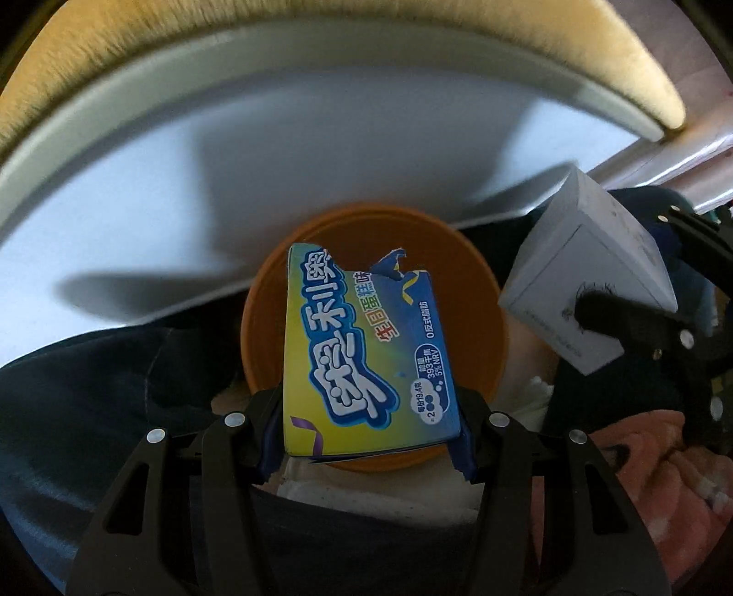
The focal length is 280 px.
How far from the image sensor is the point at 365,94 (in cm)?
12.8

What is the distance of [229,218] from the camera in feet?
0.678

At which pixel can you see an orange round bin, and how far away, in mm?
(477, 298), 280 mm

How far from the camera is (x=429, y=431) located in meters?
0.069

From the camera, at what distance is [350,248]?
0.985 ft

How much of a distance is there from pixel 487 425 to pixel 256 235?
0.255 meters

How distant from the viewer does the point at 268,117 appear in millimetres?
122

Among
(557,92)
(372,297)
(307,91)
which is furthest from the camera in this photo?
(557,92)

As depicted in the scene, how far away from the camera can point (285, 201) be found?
0.220m

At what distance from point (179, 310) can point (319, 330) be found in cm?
36.8

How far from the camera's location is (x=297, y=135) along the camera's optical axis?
0.147 m

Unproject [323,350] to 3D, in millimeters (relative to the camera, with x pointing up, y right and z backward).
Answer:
(-15, -13, -79)

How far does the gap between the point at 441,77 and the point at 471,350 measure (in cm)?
25.8

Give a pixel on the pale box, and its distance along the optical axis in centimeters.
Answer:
(591, 275), 7.3 centimeters

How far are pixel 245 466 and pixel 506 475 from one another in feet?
0.216

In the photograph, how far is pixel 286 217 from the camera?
0.246m

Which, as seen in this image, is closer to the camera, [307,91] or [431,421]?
[431,421]

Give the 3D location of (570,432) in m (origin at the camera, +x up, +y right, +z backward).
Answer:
(-0.039, 0.060, -0.060)

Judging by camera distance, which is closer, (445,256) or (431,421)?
(431,421)
